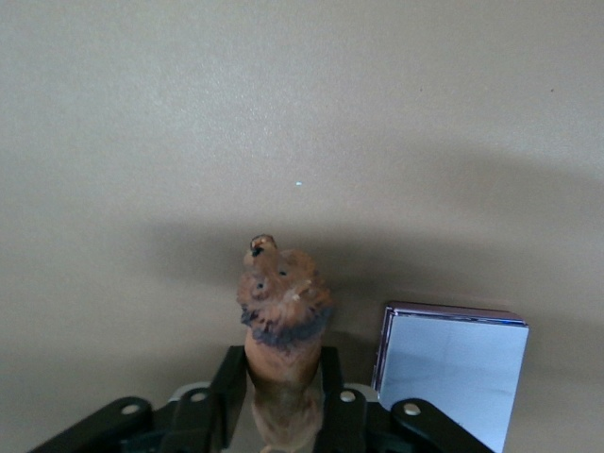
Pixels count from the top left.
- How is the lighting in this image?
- Dim, with soft shadows
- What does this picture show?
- A brown animal figurine, which looks like a lion, sits between two black gripper fingers on a plain greyish-beige surface, with a pale blue, dark-edged square object to the right.
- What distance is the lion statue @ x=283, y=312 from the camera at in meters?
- approximately 0.120m
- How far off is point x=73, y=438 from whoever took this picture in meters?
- approximately 0.096m
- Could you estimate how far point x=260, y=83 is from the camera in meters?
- approximately 0.172m
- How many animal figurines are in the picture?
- There is one animal figurine.
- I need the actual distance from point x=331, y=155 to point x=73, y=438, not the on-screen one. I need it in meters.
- approximately 0.144m
